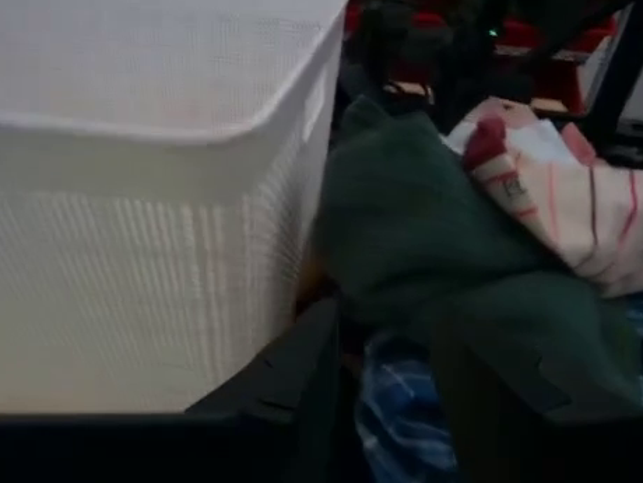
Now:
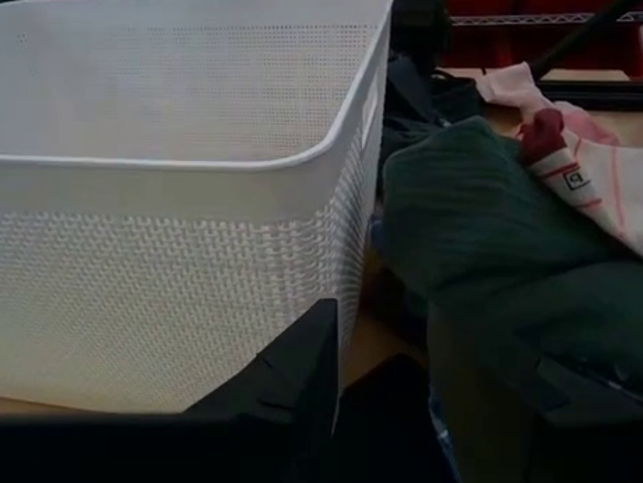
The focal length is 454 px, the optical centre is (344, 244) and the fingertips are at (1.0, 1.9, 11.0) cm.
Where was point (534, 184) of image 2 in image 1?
[474, 189]
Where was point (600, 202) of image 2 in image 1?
[535, 211]
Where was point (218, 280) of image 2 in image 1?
[133, 269]
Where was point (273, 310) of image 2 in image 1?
[193, 304]
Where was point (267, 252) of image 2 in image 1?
[187, 239]
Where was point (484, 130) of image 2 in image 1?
[427, 129]
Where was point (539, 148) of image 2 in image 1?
[481, 154]
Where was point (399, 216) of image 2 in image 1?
[337, 210]
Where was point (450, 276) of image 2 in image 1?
[389, 277]
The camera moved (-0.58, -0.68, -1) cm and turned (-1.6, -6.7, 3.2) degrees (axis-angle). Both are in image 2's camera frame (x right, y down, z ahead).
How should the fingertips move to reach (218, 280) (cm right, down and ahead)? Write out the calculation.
In image 1: (133, 269)
Lens distortion: small
Corrected for the turn = (133, 269) rotated by (1.6, 6.7, -3.2) degrees = (196, 265)
Parallax in x = 196 - 218 = -22 px
Pixels from centre = 196 - 344 = -148 px
Depth = (focal length * move right - pixels from centre * move ahead) / parallax = (454 * (-0.58) - (-148) * (-1)) / (-22) = (-263.32 - 148) / (-22) = -411.32 / (-22) = 18.7 cm
Right of the camera = (x - centre x) * depth / focal length = (218 - 344) * 18.7 / 454 = -5.2 cm
Down from the camera = (y - centre y) * depth / focal length = (280 - 244) * 18.7 / 454 = 1.5 cm
Offset = (right, down, depth) - fingertips = (-5.2, 1.5, 18.7) - (1.0, 1.9, 11.0) = (-6.2, -0.4, 7.7) cm
Between the fingers? no
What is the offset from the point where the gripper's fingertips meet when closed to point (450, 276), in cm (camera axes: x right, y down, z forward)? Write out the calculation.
In image 1: (389, 277)
Lens distortion: small
Corrected for the turn = (389, 277) rotated by (1.6, 6.7, -3.2) degrees = (445, 261)
Parallax in y = 261 - 276 = -15 px
Pixels from centre = 261 - 244 = 17 px
Depth = (focal length * move down - pixels from centre * move ahead) / parallax = (454 * (-0.68) - 17 * (-1)) / (-15) = (-308.72 - (-17)) / (-15) = -291.72 / (-15) = 19.4 cm
Right of the camera = (x - centre x) * depth / focal length = (450 - 344) * 19.4 / 454 = 4.5 cm
Down from the camera = (y - centre y) * depth / focal length = (276 - 244) * 19.4 / 454 = 1.4 cm
Offset = (right, down, depth) - fingertips = (4.5, 1.4, 19.4) - (1.0, 1.9, 11.0) = (3.5, -0.5, 8.4) cm
Between the fingers? no
